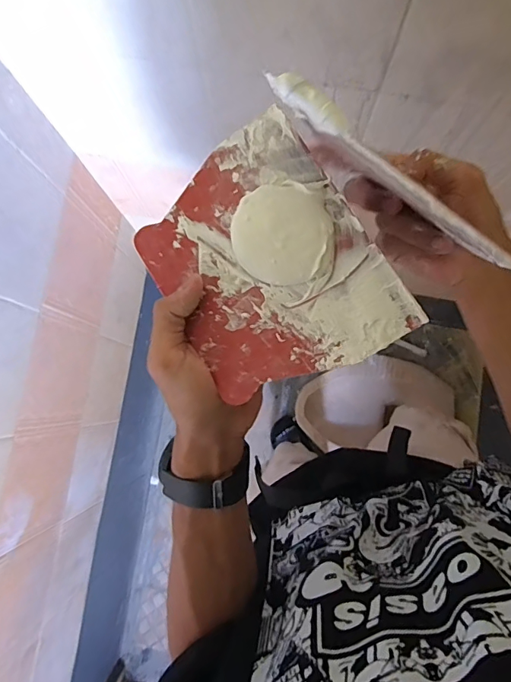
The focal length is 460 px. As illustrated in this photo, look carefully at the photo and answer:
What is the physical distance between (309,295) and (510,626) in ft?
0.68

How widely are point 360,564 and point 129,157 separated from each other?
0.71m

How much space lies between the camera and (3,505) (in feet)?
2.36

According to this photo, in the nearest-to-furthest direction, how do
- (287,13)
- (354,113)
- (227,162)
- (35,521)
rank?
(227,162), (287,13), (354,113), (35,521)

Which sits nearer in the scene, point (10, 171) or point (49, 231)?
point (10, 171)

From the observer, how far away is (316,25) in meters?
0.42

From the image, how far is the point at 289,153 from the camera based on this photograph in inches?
11.85

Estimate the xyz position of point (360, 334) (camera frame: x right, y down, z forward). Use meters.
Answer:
(0.065, -0.004, 0.280)

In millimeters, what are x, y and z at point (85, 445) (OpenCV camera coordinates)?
(-380, 234, 1019)

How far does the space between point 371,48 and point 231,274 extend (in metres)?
0.31

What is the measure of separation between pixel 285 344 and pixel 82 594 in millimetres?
1134

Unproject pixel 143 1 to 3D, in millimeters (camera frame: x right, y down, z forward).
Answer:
(-109, -331, 444)

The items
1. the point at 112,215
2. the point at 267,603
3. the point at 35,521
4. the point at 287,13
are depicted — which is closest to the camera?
the point at 267,603

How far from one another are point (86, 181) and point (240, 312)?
0.68 m

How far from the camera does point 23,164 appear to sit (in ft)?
2.09

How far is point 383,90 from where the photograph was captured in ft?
1.63

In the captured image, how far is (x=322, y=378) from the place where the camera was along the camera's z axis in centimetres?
148.9

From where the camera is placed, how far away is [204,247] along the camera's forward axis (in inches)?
12.07

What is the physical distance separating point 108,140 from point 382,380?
3.700 ft

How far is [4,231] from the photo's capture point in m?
0.62

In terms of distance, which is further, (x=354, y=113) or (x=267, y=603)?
(x=354, y=113)

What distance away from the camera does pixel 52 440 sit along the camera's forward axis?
0.87 meters
